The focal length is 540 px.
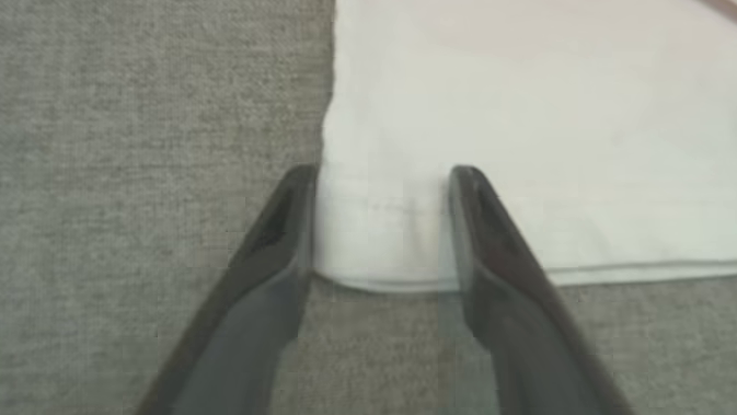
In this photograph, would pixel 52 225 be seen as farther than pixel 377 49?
No

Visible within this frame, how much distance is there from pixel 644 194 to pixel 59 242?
0.374 feet

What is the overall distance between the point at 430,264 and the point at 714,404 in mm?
61

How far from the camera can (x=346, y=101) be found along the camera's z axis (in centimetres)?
10.8

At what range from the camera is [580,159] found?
0.114 metres

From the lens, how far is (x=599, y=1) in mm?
124

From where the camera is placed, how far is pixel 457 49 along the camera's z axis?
11.6cm

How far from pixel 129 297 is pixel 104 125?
0.031 metres

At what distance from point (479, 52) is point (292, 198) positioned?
0.056 meters

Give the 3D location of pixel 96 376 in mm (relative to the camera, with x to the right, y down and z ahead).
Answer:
(-42, 26, 85)

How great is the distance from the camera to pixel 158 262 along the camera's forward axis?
91 mm

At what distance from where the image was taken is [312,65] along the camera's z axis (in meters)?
0.108

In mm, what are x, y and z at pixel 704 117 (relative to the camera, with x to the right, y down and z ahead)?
(78, -21, 121)

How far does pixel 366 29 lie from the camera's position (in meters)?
0.113

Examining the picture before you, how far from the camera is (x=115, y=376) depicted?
0.085 meters

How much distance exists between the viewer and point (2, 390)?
0.268 ft

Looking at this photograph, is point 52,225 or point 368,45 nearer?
point 52,225

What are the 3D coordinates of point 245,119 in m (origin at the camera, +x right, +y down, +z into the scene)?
(-0.023, -0.017, 0.101)

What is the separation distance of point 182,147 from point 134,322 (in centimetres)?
3.1

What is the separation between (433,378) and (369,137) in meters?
0.046
